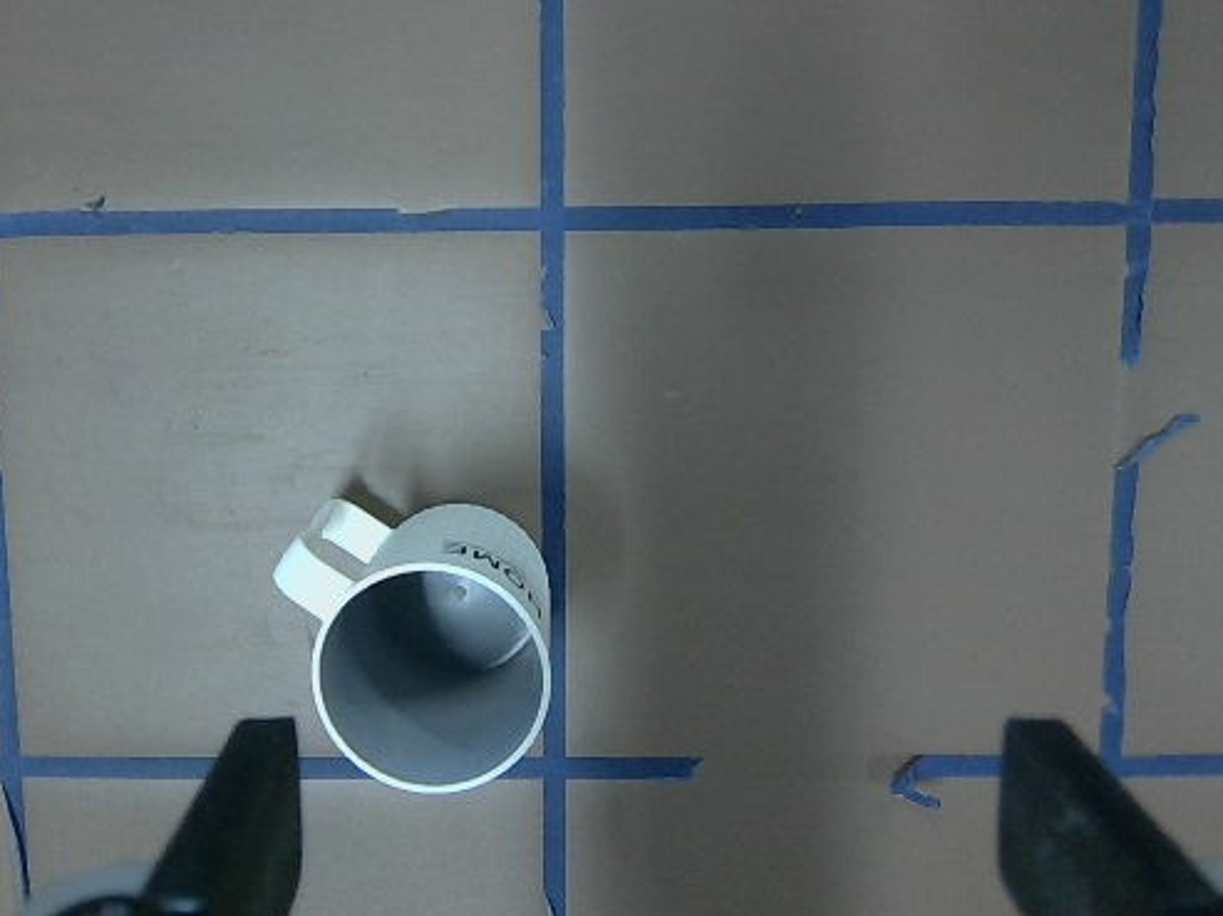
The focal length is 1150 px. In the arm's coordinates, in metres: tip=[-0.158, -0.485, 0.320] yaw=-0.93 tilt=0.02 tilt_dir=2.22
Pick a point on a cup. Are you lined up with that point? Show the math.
Cup: pixel (432, 654)
Going straight down, the gripper lands at: (599, 389)
Error right in the image ≈ -0.071 m
Error up in the image ≈ -0.114 m
Image right, in the arm's axes = (cos(yaw), sin(yaw)) = (cos(-0.93), sin(-0.93)) = (0.598, -0.802)
Image up, in the arm's axes = (-sin(yaw), cos(yaw)) = (0.802, 0.598)
Move = error right × image right + error up × image up = -0.071 × (0.598, -0.802) + (-0.114) × (0.802, 0.598) = (-0.134, -0.011) m
New position = tip + move = (-0.158, -0.485) + (-0.134, -0.011) = (-0.292, -0.496) m
Distance to move = √((-0.134)² + (-0.011)²) = 0.134 m
Lined up (within 0.02 m)? 0.134 ≥ 0.02, so no
